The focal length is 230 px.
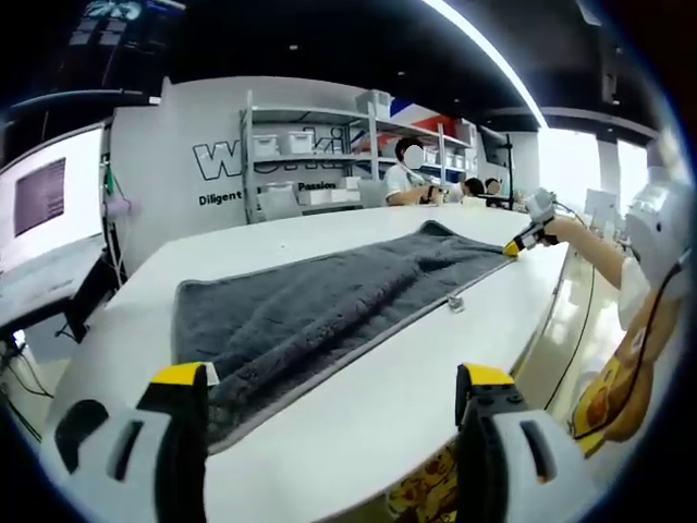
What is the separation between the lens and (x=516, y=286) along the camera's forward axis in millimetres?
336

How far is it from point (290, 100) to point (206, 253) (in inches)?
104.82

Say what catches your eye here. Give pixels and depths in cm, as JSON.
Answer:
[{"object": "grey towel", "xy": [316, 311], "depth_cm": 28.7}, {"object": "white desk", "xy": [425, 381], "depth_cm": 18.3}, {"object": "small loop tag", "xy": [455, 304], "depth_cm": 30.6}]

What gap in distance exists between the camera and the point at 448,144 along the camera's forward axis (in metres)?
3.50

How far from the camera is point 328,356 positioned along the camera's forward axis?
21.9 cm

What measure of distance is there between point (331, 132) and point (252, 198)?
4.944ft

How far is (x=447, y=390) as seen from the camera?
16.8cm

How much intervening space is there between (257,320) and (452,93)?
177.48 inches

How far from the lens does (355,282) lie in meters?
0.36

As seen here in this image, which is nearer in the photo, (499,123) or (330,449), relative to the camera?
(330,449)

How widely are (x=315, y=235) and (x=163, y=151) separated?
2339 millimetres

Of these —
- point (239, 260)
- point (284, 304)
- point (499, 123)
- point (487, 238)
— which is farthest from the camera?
point (499, 123)

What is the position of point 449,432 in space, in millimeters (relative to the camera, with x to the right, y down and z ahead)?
(82, 130, 127)

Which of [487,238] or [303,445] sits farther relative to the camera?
[487,238]

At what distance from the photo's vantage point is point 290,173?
2.68 meters

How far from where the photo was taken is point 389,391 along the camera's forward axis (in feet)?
0.58

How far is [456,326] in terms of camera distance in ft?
0.85

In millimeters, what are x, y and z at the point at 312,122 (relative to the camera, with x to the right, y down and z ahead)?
(-393, -1793, 2522)
